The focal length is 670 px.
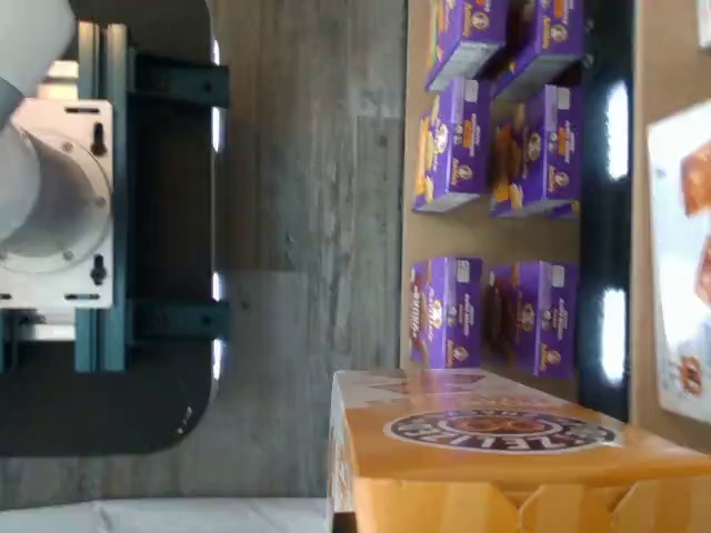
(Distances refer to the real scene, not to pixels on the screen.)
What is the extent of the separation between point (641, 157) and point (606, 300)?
0.080 metres

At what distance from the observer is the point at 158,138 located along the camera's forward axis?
0.700m

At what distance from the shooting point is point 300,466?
1035mm

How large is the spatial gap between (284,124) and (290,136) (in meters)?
0.019

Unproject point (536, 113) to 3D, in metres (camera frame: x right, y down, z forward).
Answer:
(0.215, -0.207, 0.846)

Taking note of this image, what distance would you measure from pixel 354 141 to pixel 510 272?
0.336 metres

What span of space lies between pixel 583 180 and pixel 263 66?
0.755 meters

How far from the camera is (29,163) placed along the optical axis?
0.464 metres

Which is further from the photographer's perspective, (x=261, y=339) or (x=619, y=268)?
(x=261, y=339)

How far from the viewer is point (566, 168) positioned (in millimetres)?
814

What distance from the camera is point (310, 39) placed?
1057mm

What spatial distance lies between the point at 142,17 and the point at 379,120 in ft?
1.459

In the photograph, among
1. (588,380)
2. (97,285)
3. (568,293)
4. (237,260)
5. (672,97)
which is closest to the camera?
(672,97)

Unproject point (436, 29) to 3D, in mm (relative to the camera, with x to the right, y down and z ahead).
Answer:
(98, -345, 933)

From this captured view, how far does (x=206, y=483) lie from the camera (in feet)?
3.330

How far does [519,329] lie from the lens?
2.836 ft

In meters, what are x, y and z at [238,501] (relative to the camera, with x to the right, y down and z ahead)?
(-0.188, 0.331, 1.001)

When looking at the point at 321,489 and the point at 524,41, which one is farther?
the point at 321,489

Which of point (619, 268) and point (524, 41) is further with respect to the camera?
point (524, 41)

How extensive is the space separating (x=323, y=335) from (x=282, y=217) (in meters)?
0.196

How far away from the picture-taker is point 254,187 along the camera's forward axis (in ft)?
3.406

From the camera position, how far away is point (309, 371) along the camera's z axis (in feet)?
3.417

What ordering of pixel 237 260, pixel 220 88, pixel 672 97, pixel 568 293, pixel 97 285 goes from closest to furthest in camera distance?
pixel 672 97, pixel 97 285, pixel 220 88, pixel 568 293, pixel 237 260
